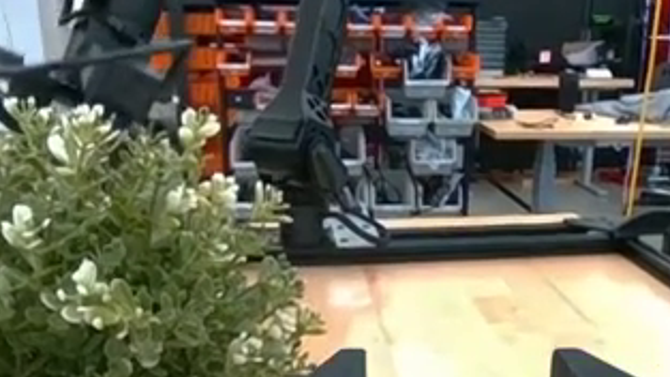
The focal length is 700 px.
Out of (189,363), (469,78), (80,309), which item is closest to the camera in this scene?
(80,309)

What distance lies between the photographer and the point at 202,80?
2576mm

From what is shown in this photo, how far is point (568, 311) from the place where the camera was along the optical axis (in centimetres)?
61.6

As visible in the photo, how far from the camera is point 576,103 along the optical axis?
9.862ft

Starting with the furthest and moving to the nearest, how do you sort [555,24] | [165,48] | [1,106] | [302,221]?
[555,24], [302,221], [1,106], [165,48]

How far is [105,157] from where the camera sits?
0.682 ft

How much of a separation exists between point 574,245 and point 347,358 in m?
0.729

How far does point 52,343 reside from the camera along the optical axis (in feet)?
0.597

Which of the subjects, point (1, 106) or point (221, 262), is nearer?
point (221, 262)

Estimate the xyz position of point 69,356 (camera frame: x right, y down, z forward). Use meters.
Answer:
(-0.069, 0.044, 0.183)

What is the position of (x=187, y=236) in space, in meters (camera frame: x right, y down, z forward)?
(-0.043, 0.015, 0.207)

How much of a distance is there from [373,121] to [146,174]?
210.9 cm

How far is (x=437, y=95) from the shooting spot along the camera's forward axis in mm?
2263

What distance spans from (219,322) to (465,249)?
0.594 meters

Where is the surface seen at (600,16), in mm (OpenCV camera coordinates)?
(1825, -1176, 4742)

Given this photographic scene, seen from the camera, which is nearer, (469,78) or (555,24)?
(469,78)

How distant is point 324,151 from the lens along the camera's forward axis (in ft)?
2.389

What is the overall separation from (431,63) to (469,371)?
183.9 cm

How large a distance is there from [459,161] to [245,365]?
2.165 metres

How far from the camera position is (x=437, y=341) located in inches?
22.10

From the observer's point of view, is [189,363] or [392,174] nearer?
[189,363]

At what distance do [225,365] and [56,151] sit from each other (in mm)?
76

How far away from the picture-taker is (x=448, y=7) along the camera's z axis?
2.304m
